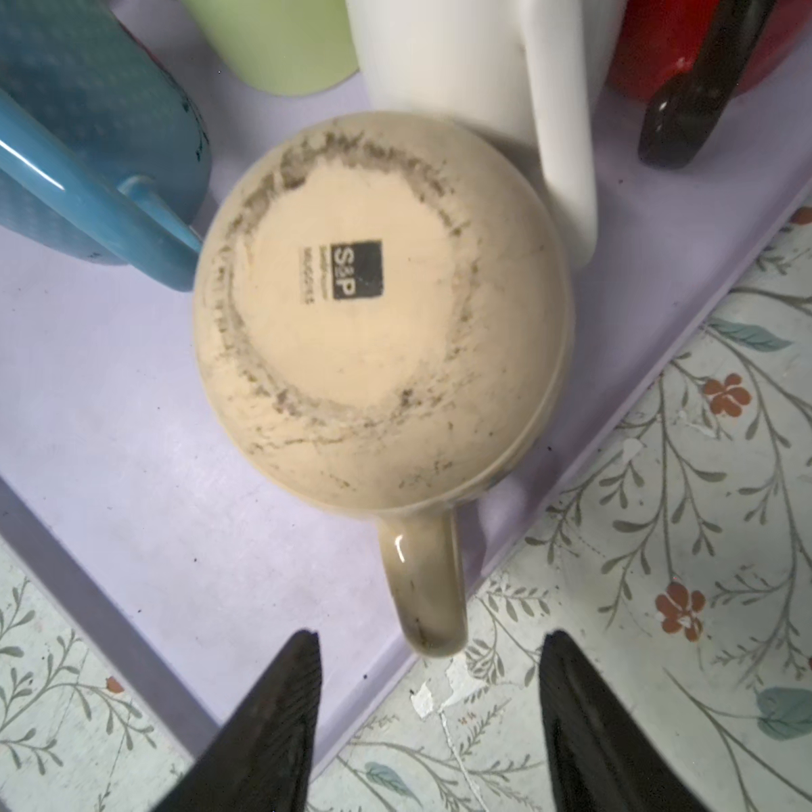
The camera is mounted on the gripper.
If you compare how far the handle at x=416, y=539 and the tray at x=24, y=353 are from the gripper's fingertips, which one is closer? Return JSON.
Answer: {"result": "handle"}
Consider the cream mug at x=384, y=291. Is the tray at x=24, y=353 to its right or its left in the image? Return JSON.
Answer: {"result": "left"}
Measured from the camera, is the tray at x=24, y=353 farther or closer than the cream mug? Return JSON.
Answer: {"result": "farther"}
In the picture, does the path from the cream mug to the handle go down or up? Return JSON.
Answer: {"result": "down"}
